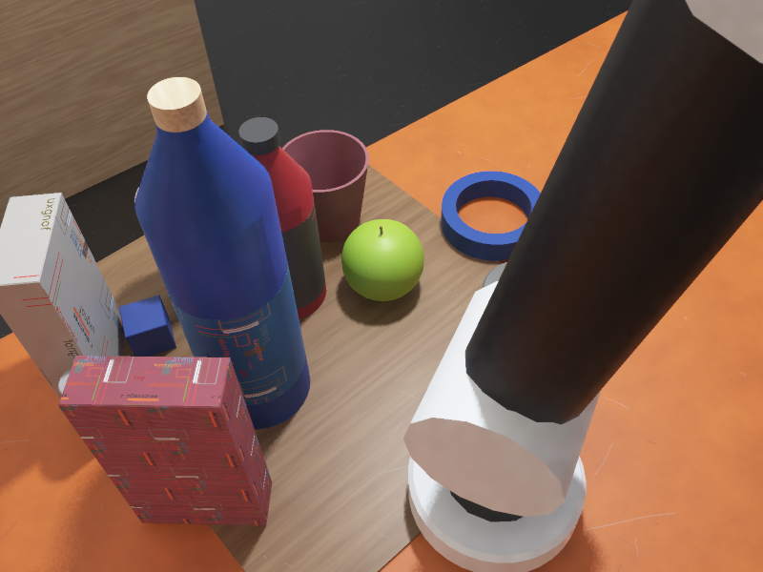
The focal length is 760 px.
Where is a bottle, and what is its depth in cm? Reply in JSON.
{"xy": [222, 252], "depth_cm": 47.2}
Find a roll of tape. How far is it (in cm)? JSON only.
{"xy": [479, 190], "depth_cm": 79.9}
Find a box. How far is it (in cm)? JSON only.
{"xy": [54, 287], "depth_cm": 55.3}
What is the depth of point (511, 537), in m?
0.541
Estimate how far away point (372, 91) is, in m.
2.294
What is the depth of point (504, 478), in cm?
45.2
